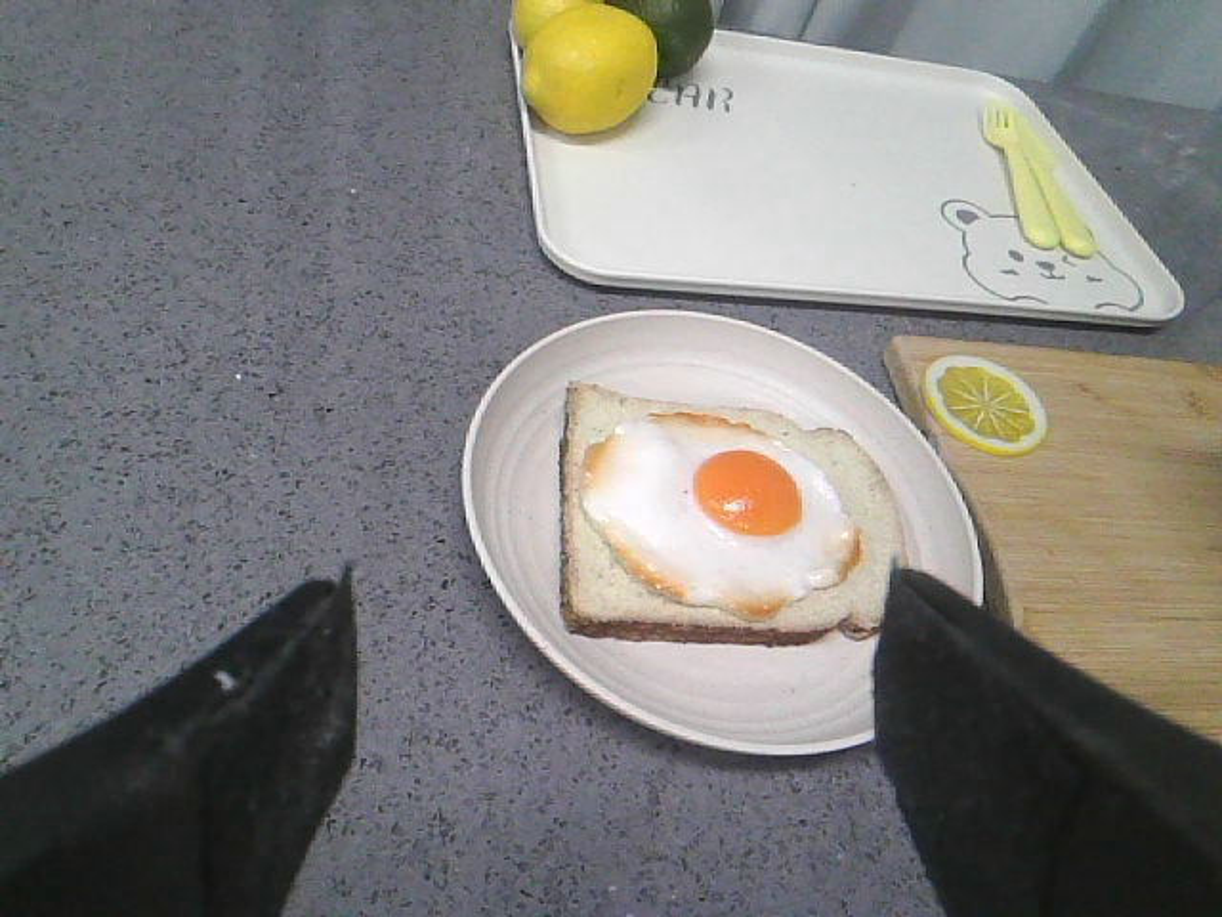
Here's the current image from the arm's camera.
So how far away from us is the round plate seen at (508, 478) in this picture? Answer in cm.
Approximately 35.6 cm.
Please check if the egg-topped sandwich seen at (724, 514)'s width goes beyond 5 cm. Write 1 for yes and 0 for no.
1
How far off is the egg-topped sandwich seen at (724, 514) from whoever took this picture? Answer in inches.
Roughly 13.5 in.
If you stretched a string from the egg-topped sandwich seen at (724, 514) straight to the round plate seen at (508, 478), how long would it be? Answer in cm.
I get 8.3 cm.
